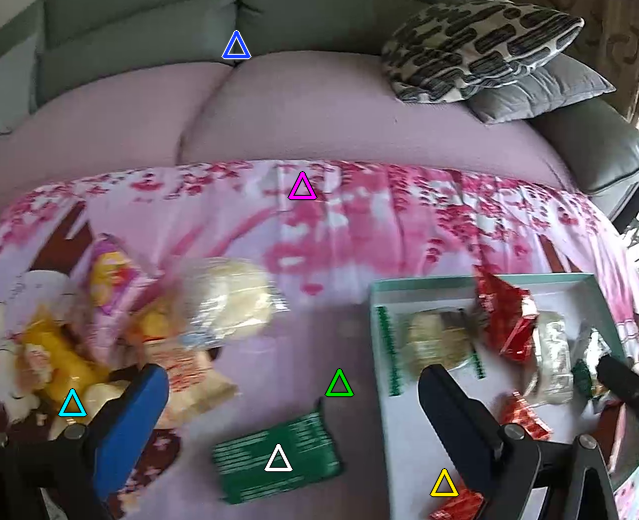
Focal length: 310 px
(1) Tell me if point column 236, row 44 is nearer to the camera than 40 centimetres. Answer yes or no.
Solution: no
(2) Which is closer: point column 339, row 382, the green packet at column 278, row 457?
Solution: green packet at column 278, row 457
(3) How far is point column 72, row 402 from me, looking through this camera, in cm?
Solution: 14.2
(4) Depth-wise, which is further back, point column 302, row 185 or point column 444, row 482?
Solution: point column 302, row 185
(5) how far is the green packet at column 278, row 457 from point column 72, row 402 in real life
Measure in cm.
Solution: 14.9
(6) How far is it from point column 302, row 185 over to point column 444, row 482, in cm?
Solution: 31.0
